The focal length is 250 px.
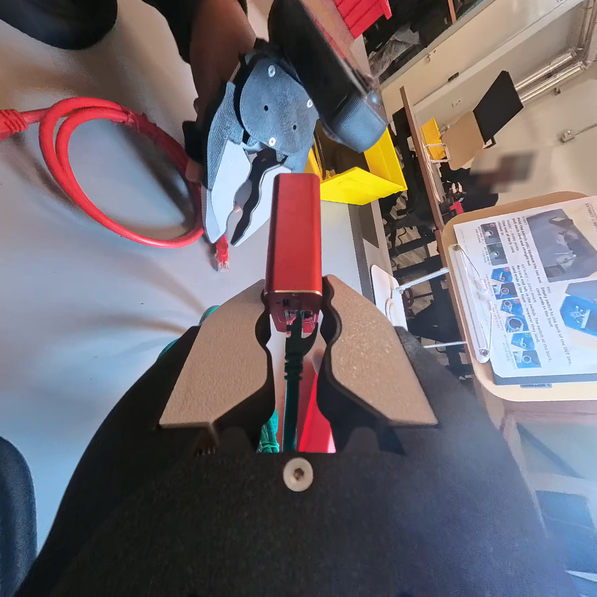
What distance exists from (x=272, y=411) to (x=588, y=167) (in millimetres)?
5311

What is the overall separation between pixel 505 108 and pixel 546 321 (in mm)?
1829

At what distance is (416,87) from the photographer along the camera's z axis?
178.71 inches

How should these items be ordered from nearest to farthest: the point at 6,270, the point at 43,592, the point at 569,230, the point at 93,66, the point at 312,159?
the point at 43,592 < the point at 6,270 < the point at 93,66 < the point at 312,159 < the point at 569,230

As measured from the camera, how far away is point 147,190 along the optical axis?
21.7 centimetres

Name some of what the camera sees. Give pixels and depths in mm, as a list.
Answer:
- red switch [293, 232]: 107 mm

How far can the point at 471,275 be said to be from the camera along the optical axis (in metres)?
0.451

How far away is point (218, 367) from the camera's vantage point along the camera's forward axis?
3.04 inches

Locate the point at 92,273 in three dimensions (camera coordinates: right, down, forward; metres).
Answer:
(-0.142, -0.017, 0.173)

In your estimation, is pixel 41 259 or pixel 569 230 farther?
pixel 569 230

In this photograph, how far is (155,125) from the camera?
21.5cm

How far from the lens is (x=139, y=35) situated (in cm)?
24.7

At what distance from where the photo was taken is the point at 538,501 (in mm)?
1627

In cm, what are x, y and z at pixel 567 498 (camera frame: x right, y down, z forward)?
(169.7, 126.3, 158.1)

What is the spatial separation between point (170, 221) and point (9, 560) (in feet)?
0.716

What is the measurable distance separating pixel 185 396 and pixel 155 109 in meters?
0.291

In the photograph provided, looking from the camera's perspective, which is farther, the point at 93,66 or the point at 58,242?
the point at 93,66

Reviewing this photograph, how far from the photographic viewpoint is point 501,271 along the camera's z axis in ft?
1.439
